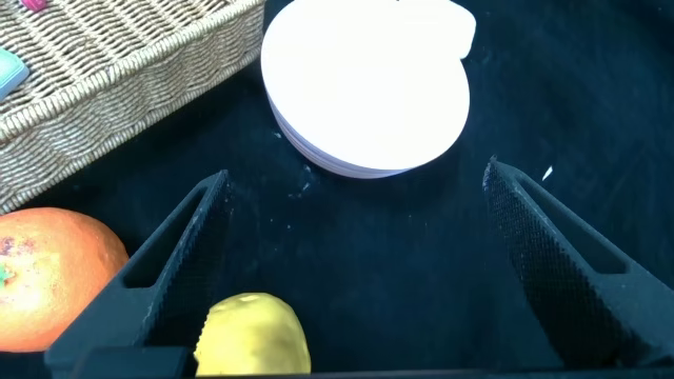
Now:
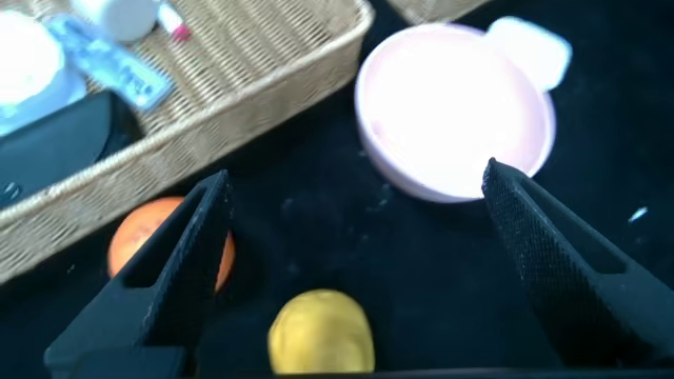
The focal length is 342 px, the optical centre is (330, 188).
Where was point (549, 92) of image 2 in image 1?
[461, 61]
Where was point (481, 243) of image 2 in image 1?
[411, 218]
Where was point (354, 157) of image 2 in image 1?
[268, 139]
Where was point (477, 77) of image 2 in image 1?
[391, 45]
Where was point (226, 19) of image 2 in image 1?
out of view
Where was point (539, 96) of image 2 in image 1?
[453, 61]
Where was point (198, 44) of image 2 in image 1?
[60, 16]
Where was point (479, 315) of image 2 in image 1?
[415, 292]
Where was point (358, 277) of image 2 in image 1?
[286, 271]
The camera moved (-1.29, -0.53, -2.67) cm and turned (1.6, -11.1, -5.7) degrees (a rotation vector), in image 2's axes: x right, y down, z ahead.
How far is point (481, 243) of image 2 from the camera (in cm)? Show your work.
Same point in image 1: (411, 218)
Lens distortion: small
Without the rotation = (411, 218) rotated by (-1.6, 11.1, 5.7) degrees = (481, 242)
Parallax in y = 242 - 243 = -1 px, too small to triangulate
Estimated depth ≈ 28.8 cm
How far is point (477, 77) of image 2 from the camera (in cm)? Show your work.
Same point in image 1: (391, 45)
Lens distortion: small
Without the rotation = (391, 45) rotated by (-1.6, 11.1, 5.7) degrees = (476, 58)
Parallax in y = 58 - 77 = -19 px
Pixels from centre = 58 - 188 = -130 px
Depth = (focal length × move down - pixels from centre × move ahead) / parallax = (342 × (-0.53) - (-130) × (-2.67)) / (-19) = (-181.26 - 347.1) / (-19) = -528.36 / (-19) = 27.8 cm
